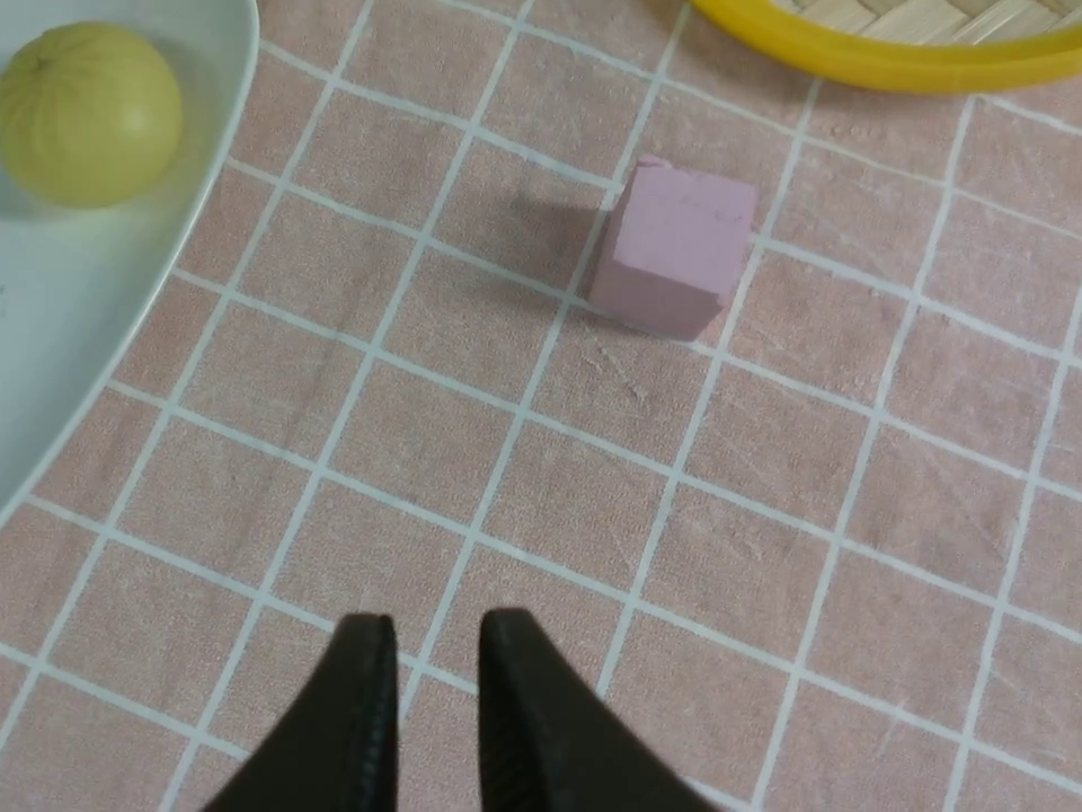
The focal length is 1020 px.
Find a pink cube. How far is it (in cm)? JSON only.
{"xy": [672, 261], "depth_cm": 27.8}
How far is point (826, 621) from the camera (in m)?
0.287
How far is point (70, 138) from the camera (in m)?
0.279
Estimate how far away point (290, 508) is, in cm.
29.3
